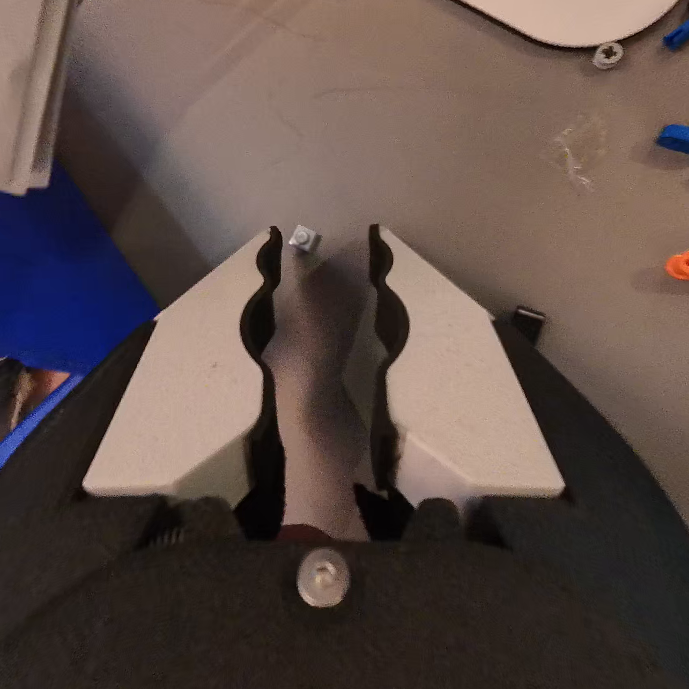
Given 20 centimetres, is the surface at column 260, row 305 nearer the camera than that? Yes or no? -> yes
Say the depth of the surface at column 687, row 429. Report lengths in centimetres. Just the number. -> 13.4
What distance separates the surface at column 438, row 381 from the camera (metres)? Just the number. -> 0.082
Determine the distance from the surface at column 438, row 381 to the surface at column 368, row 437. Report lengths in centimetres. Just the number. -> 7.8
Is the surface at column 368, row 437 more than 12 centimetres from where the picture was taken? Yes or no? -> yes
